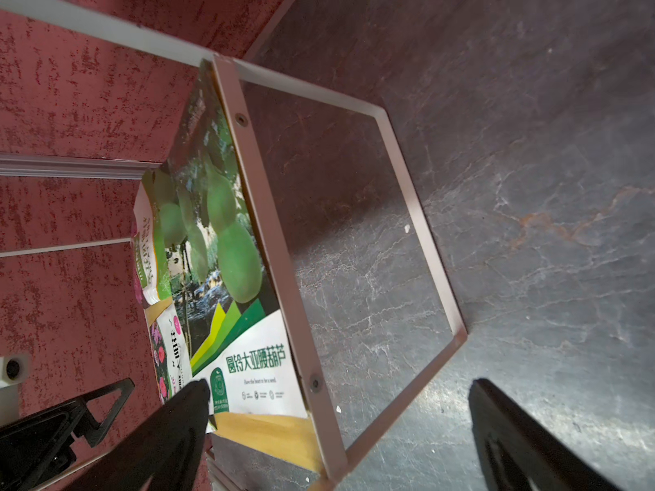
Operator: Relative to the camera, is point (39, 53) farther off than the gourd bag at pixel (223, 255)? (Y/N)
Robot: Y
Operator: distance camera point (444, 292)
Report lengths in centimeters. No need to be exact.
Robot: Its depth is about 24 cm.
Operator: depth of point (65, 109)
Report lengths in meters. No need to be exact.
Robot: Approximately 0.48 m.
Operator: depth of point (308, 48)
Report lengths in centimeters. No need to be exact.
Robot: Somewhere near 32 cm.
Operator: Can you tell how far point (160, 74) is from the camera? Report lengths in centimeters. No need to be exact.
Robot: Somewhere near 45 cm.
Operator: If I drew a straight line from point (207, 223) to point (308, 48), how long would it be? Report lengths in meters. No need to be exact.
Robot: Approximately 0.26 m.
